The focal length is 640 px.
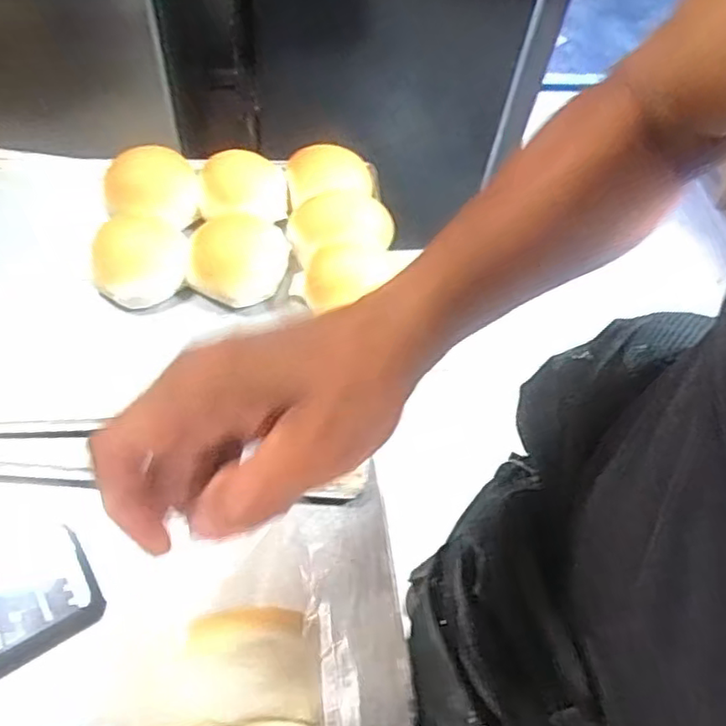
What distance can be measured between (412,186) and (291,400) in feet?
5.18

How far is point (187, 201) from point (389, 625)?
45.7 centimetres

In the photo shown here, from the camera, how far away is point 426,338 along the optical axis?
0.26 meters

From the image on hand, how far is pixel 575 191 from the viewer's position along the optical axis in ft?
0.99

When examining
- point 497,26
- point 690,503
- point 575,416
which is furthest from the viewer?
point 497,26

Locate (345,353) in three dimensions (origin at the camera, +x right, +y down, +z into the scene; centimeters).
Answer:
(-0.6, -0.3, 23.1)

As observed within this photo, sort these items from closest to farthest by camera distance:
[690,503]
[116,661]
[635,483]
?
1. [690,503]
2. [635,483]
3. [116,661]

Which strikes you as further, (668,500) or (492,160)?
(492,160)

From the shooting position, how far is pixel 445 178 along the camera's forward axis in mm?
1757

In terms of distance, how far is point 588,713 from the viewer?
0.27m

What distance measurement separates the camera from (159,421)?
21.8 centimetres

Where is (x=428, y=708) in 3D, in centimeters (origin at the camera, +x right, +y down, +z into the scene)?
(4.5, 23.7, 43.7)

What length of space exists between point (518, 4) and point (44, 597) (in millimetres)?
1571

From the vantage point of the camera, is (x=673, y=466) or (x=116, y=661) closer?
(x=673, y=466)

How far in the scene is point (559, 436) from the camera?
0.39 metres

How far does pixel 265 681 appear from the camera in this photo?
26.4cm

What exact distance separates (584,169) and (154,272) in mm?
435

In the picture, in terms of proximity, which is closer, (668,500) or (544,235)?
(668,500)

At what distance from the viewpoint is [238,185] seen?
2.331 ft

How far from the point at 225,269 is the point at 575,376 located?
0.35 m

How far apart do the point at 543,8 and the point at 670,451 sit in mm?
1254

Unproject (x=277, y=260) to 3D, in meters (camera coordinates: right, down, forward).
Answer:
(-0.086, -0.102, 0.635)

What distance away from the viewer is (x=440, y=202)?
5.877ft
